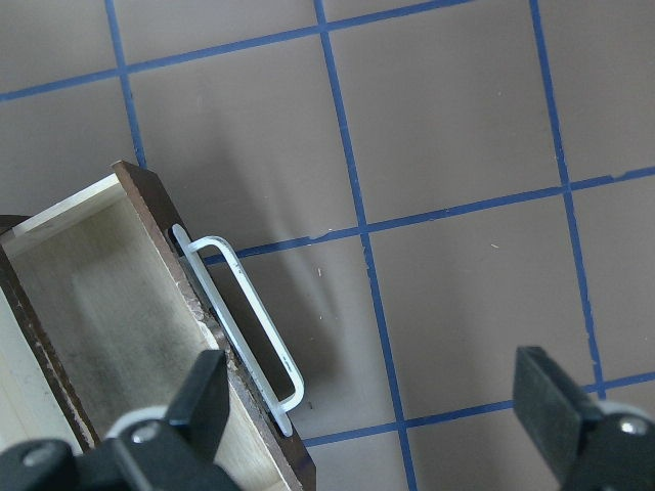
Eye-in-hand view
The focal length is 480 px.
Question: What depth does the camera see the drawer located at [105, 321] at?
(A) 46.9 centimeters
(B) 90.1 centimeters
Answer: A

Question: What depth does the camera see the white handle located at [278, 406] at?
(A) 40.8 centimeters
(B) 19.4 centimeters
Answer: A

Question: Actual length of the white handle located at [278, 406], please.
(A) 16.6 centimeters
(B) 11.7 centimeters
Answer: A

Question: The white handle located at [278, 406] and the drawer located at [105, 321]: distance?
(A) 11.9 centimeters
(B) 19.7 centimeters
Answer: B

